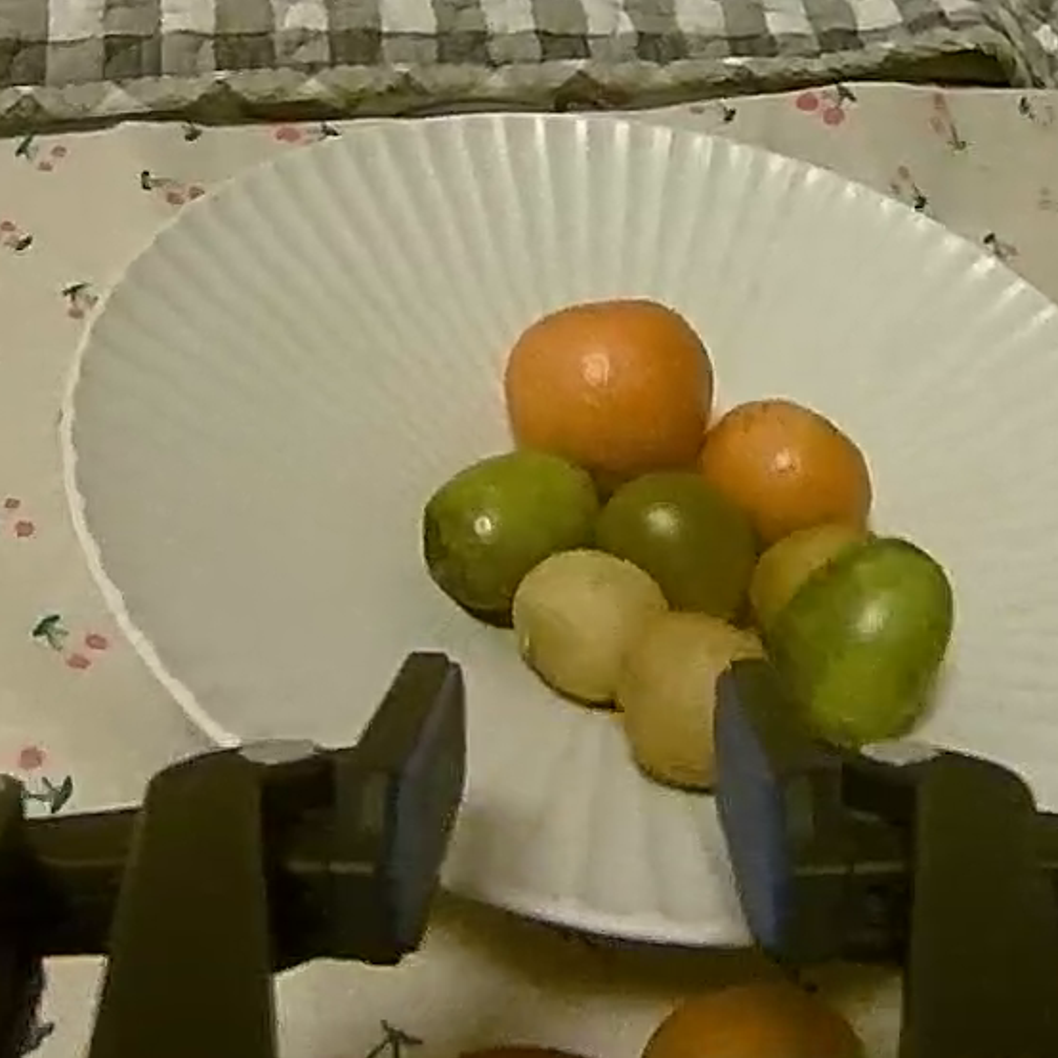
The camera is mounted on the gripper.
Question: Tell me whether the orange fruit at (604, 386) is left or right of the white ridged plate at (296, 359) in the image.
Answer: right

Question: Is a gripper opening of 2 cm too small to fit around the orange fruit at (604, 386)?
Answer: Yes.

